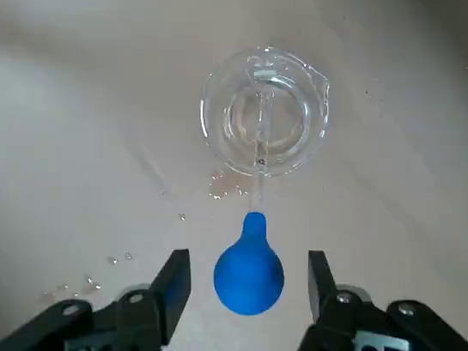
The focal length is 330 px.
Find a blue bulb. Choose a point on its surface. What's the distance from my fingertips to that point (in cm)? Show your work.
Where the fingertips would meet: at (250, 263), depth ≈ 15.6 cm
Blue bulb: at (249, 278), depth ≈ 14.9 cm
Ahead = object depth - fingertip depth = 14.9 - 15.6 = -0.7 cm
Right of the fingertips ≈ 0.0 cm
Down from the fingertips ≈ 0.5 cm
Straight-line distance = √(ahead² + right² + down²) = √((-0.7)² + 0.0² + 0.5²) = 0.9 cm
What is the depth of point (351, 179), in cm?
35.3
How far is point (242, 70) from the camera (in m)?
0.350
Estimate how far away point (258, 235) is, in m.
0.170
